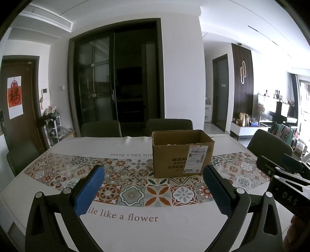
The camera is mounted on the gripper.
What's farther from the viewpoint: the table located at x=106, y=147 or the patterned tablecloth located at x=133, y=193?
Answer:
The table.
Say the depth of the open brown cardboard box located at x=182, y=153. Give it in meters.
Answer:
0.41 m.
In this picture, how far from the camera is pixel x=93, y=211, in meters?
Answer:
0.29 m.
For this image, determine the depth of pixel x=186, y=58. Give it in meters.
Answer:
1.36 m.
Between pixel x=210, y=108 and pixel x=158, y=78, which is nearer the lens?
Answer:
Pixel x=158, y=78.
